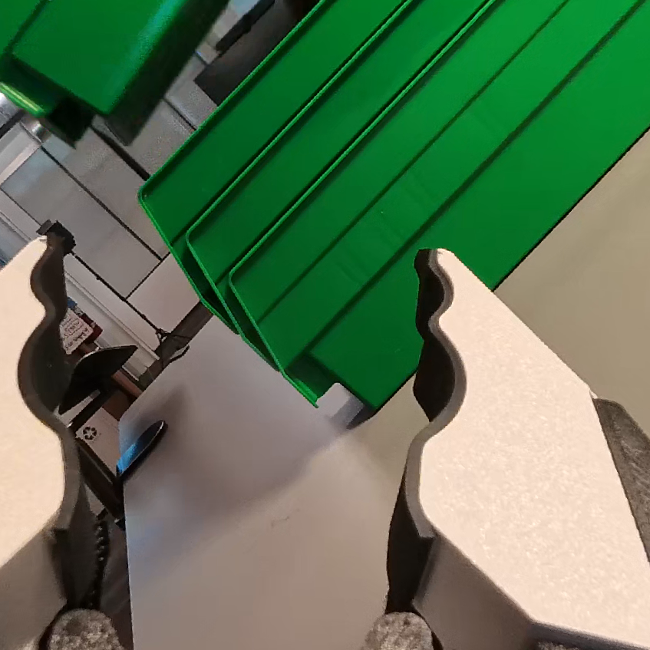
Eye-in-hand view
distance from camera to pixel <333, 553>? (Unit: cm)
About 25.0 cm
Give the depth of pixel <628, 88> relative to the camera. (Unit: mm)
About 314 mm
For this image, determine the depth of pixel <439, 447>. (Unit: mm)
About 85 mm
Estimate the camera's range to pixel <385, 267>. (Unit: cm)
About 28.5 cm
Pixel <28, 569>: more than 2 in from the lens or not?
Yes
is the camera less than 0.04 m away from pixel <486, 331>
No
